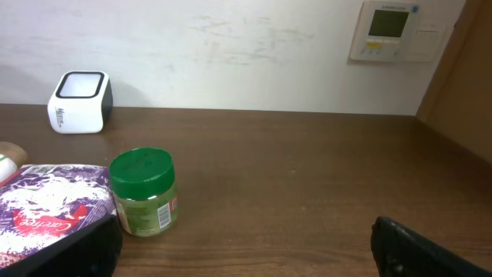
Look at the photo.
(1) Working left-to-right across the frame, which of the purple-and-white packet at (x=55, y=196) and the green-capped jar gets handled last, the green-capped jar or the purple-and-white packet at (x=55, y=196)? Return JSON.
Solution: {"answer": "the green-capped jar"}
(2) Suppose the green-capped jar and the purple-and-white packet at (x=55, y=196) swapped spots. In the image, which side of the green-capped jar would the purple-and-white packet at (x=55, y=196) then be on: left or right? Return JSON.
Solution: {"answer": "right"}
